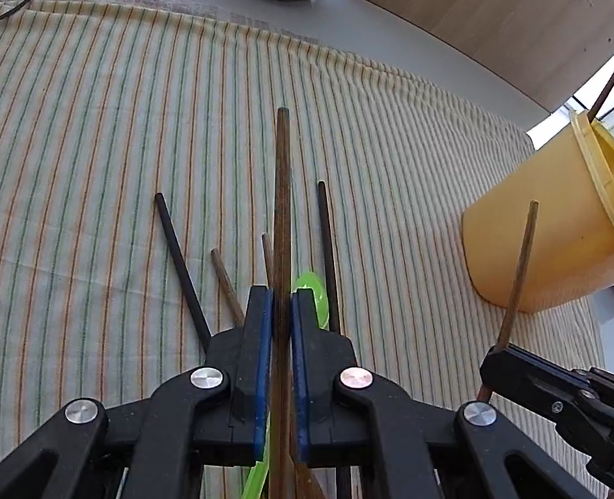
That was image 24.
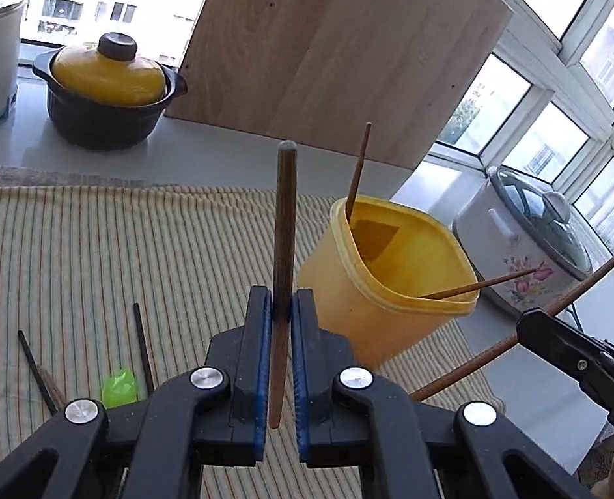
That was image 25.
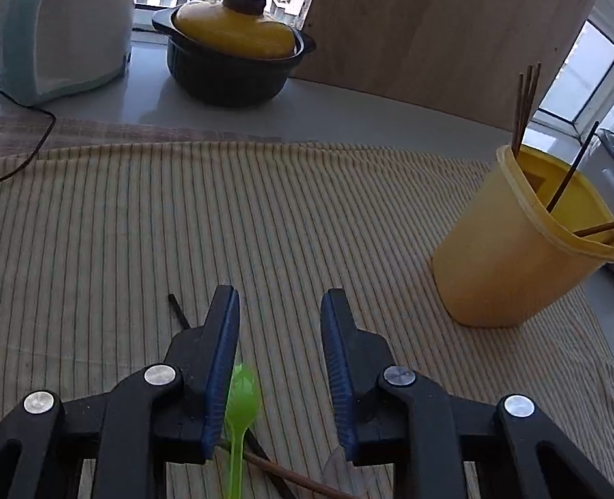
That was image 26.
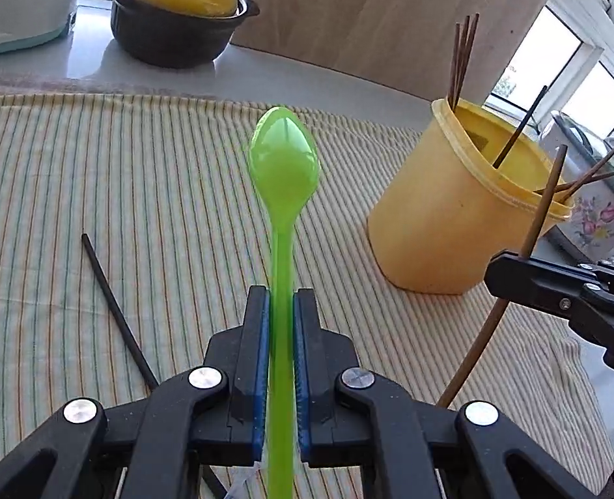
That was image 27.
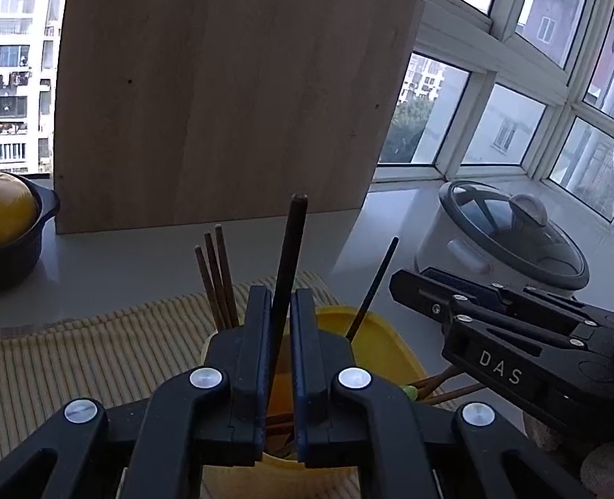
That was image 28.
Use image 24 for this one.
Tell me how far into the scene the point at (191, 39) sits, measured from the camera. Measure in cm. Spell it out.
twenty-six centimetres
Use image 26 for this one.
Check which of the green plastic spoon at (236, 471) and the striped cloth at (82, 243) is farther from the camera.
the striped cloth
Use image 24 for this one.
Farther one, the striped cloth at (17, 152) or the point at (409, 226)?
the point at (409, 226)
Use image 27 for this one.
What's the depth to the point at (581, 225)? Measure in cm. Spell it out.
fifty-two centimetres
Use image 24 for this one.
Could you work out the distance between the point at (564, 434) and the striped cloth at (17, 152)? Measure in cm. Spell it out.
twenty-nine centimetres
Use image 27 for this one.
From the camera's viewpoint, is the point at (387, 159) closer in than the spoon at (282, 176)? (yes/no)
no
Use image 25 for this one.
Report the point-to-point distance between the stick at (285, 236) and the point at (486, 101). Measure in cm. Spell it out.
one hundred six centimetres
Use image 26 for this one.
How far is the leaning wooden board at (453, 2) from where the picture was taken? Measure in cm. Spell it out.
forty-nine centimetres
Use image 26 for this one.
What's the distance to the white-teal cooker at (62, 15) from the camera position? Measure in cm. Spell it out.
twenty-seven centimetres
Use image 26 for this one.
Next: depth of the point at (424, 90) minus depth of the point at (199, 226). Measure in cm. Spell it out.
thirty centimetres
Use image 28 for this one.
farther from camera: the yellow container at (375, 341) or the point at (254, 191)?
the point at (254, 191)
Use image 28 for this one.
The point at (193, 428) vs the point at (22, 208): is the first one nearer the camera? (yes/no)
yes
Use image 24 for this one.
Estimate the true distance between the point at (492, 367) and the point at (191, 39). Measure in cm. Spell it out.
twenty-eight centimetres
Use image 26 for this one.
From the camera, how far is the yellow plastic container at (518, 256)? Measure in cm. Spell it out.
twenty-eight centimetres
